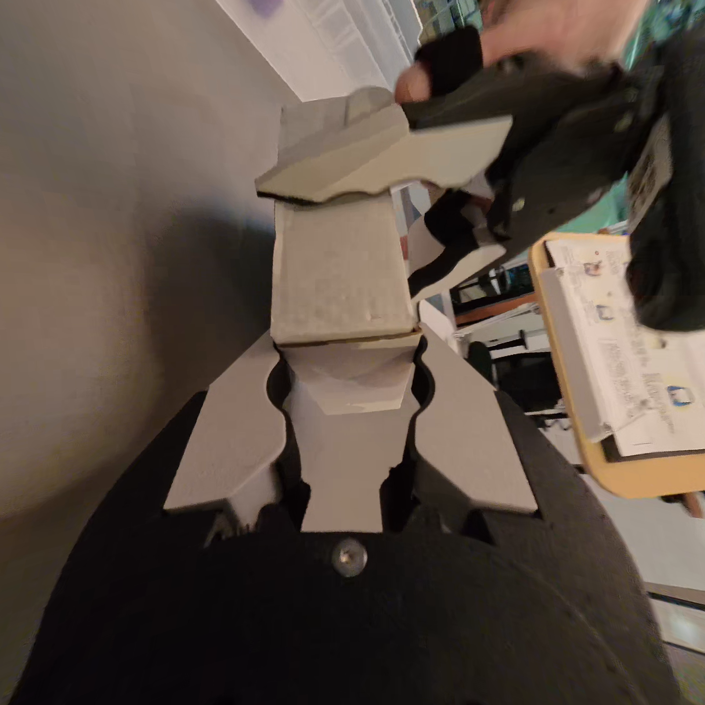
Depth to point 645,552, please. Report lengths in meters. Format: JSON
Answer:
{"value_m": 3.237}
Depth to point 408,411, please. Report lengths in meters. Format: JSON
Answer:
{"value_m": 0.344}
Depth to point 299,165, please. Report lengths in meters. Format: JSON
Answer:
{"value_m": 0.115}
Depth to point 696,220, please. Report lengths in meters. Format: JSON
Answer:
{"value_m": 0.098}
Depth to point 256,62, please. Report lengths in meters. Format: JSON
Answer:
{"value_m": 0.248}
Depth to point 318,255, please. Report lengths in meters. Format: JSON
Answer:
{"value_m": 0.116}
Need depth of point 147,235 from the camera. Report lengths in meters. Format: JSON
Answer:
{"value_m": 0.146}
